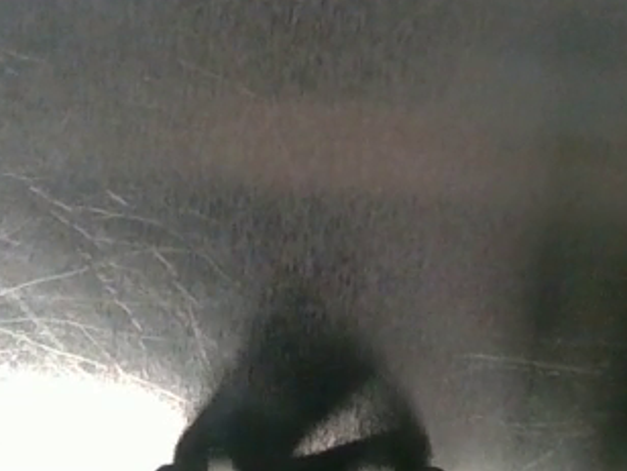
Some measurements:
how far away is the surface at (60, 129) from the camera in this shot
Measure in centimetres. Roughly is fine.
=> 8cm.
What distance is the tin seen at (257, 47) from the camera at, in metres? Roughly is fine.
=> I'd estimate 0.08m.
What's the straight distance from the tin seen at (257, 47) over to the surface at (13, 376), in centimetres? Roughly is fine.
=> Close to 5cm.
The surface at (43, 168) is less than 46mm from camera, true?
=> no
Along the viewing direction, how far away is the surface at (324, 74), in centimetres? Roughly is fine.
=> The depth is 8cm.
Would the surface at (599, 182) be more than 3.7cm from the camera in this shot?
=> yes
